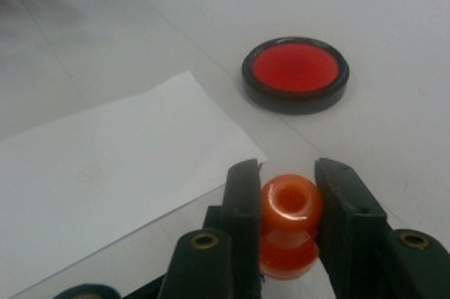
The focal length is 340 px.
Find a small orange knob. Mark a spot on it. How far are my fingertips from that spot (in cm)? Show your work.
Where the fingertips would meet: at (285, 188), depth ≈ 11.2 cm
Small orange knob: at (292, 203), depth ≈ 9.5 cm
Forward = object depth - fingertip depth = 9.5 - 11.2 = -1.7 cm
Right of the fingertips ≈ 0.1 cm
Down from the fingertips ≈ 0.3 cm
Total distance = √(forward² + right² + down²) = √((-1.7)² + 0.1² + 0.3²) = 1.7 cm
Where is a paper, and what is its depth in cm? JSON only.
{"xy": [64, 188], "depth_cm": 17.7}
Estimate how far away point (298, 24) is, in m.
0.276
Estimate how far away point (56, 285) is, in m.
0.144
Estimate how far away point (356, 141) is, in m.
0.192
